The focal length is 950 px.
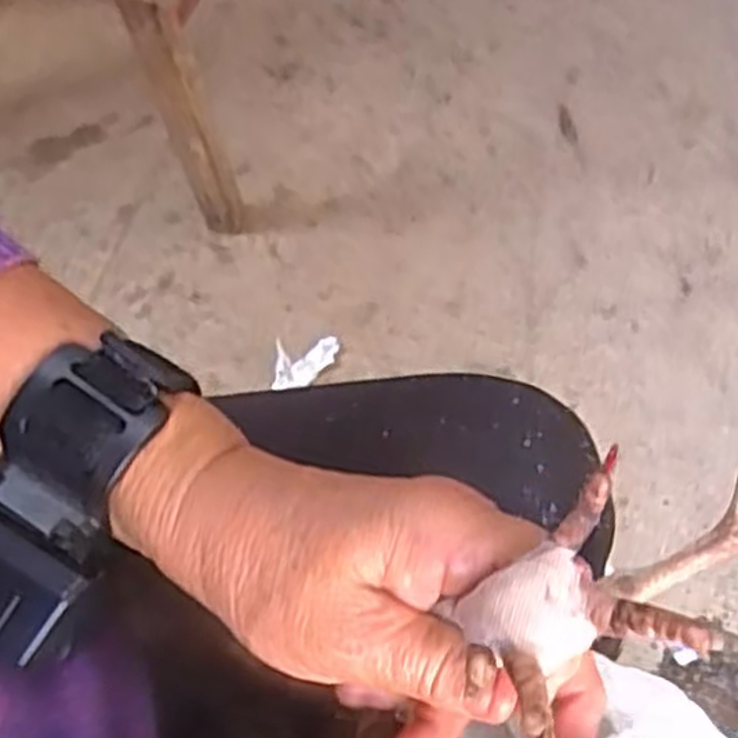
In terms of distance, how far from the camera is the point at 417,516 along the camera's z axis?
0.258 meters

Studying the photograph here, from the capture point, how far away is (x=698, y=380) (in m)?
0.915

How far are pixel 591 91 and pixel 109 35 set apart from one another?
610 mm

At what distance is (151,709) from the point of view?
31.7cm

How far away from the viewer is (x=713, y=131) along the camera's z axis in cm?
108.8

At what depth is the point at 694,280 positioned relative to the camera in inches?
38.34

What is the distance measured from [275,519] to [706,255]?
83.9 centimetres

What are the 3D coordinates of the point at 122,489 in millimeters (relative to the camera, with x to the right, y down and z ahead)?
(-66, 35, 276)

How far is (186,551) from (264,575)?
2.5 centimetres

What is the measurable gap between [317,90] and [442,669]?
1.027 metres

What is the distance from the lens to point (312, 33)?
125.8 cm

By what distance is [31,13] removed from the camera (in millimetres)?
1334

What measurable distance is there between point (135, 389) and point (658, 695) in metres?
0.196

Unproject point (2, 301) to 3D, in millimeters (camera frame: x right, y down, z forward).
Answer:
(-100, -16, 293)

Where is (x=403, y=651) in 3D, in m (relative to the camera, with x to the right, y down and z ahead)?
(0.010, 0.078, 0.252)

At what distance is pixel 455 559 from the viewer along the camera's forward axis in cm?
25.2

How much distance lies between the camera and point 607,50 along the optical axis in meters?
1.197
